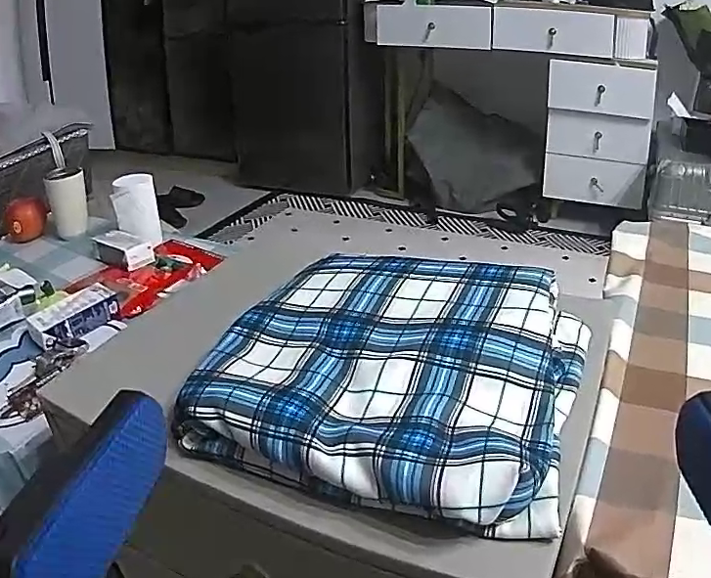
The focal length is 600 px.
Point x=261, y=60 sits 186.7 centimetres from the camera.
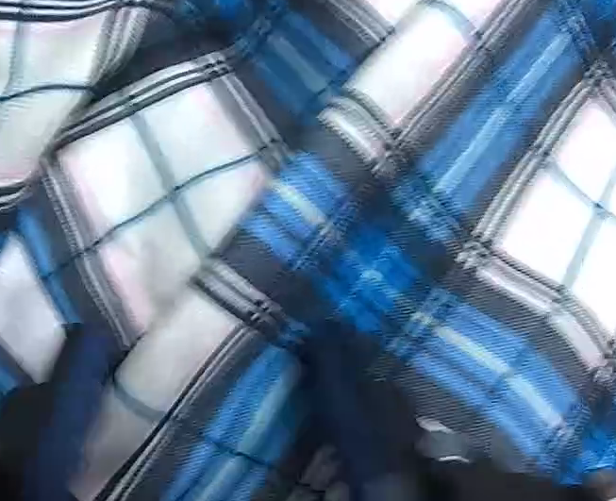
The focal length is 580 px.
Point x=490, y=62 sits 11.7 centimetres from the camera.
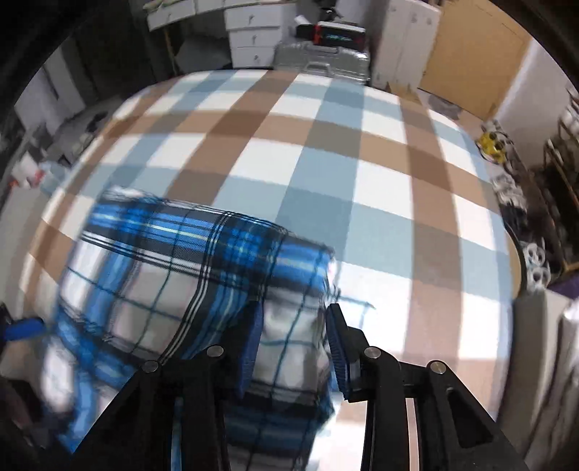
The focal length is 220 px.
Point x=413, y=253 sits 17.2 centimetres from the camera.
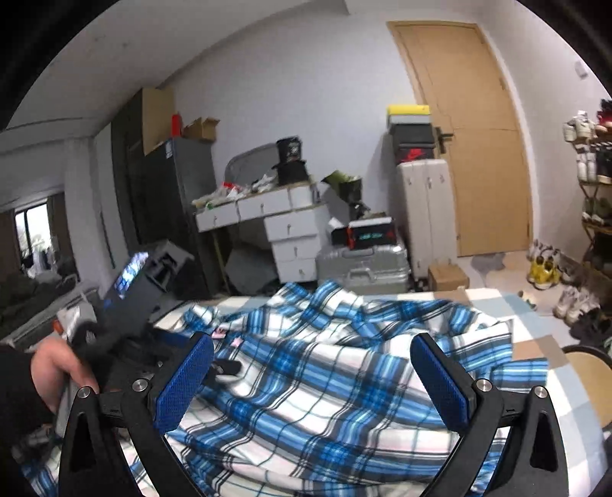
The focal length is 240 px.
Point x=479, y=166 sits 123.2 centimetres from the camera.
